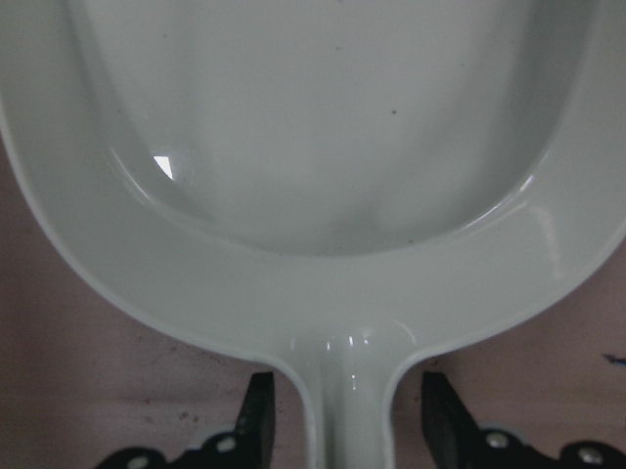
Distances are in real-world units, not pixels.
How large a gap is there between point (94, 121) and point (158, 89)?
0.030 metres

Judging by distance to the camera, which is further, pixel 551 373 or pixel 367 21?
pixel 551 373

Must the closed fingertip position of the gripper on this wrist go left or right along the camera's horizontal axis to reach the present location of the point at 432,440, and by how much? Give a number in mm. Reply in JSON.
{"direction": "right", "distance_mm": 24}

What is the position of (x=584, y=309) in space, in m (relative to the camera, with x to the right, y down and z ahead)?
(0.126, 0.035, 0.213)

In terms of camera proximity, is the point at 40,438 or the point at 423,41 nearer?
the point at 423,41

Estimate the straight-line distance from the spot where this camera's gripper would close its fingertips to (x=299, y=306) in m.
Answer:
0.037

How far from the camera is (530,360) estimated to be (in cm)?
22.0

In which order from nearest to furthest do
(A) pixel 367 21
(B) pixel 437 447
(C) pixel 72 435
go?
(B) pixel 437 447, (A) pixel 367 21, (C) pixel 72 435

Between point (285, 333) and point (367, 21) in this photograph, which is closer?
point (285, 333)

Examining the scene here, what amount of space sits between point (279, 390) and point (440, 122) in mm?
148

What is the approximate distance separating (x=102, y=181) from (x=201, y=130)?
45 mm

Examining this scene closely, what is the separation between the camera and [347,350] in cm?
15.3

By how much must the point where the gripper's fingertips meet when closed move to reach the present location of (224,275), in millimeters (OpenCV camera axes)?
(-48, -41, 22)

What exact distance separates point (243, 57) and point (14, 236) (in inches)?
5.26

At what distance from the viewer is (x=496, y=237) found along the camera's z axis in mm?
184

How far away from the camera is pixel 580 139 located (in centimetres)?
17.4

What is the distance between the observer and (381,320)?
16.0 centimetres

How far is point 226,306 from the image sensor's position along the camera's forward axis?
0.163 m

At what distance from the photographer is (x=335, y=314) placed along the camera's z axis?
0.166 m

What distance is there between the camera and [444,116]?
18.9 cm

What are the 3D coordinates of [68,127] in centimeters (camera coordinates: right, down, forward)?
(-9.4, -4.1, 17.4)

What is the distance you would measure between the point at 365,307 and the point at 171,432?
0.447ft

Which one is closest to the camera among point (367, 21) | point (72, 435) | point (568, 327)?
point (367, 21)

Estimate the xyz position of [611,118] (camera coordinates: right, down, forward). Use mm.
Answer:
(107, -42, 164)

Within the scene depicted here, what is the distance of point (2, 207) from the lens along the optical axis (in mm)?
205

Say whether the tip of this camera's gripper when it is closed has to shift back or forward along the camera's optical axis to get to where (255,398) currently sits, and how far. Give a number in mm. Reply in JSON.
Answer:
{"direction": "back", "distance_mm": 24}

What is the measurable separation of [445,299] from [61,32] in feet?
0.592
